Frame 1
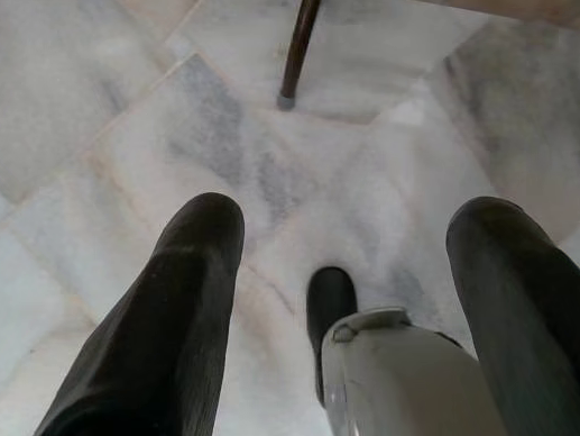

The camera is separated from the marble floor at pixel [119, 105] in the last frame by 647 millimeters.
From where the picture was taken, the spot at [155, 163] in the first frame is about 643 millimeters away.
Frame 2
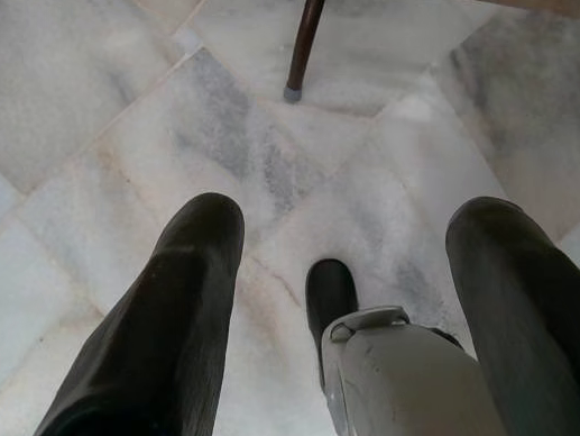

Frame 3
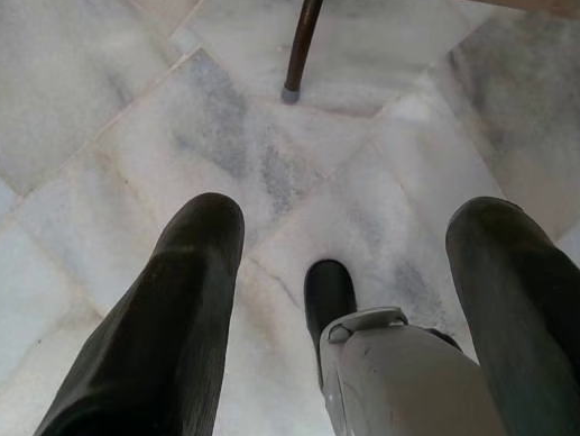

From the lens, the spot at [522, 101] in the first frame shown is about 643 millimeters away.
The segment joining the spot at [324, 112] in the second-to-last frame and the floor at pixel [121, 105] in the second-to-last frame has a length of 286 millimeters.
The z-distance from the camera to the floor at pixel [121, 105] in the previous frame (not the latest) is 653 millimeters.
